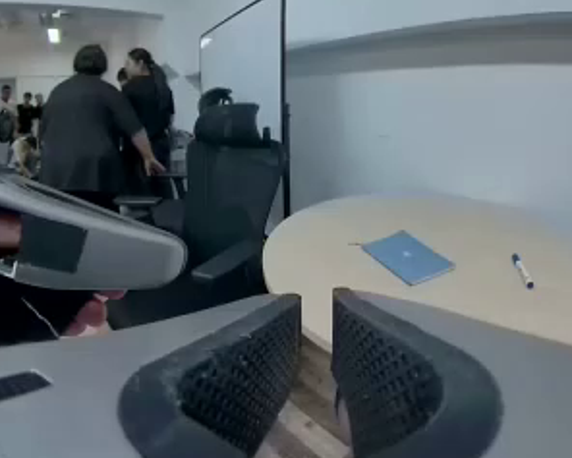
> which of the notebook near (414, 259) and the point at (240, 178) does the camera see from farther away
From the camera's viewpoint, the farther of the notebook near (414, 259) and the point at (240, 178) is the point at (240, 178).
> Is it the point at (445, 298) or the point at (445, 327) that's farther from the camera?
Of the point at (445, 298) and the point at (445, 327), the more distant from the viewpoint is the point at (445, 298).
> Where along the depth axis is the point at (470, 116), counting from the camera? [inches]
By my estimate, the point at (470, 116) is 41.7 inches from the camera.
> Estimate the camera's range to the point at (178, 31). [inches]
Seen from the camera, the point at (178, 31) lies at a depth of 105.9 inches.
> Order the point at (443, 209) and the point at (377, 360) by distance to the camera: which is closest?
Out of the point at (443, 209) and the point at (377, 360), closest to the camera is the point at (377, 360).
